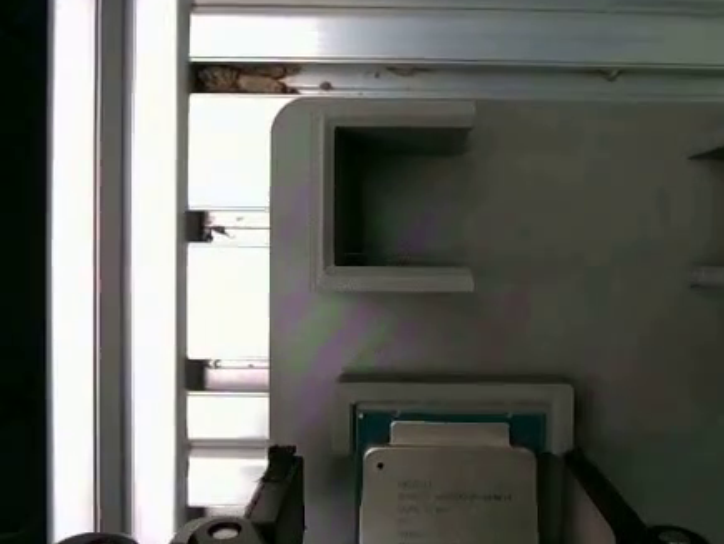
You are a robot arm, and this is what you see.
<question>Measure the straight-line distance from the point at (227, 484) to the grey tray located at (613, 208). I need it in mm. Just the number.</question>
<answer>126</answer>
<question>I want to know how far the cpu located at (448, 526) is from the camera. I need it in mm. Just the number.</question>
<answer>156</answer>
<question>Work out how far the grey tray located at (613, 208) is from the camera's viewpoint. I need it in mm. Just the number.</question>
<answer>167</answer>
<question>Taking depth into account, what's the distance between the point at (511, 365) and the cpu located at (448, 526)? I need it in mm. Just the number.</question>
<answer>43</answer>
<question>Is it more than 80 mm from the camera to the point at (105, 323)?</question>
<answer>Yep</answer>
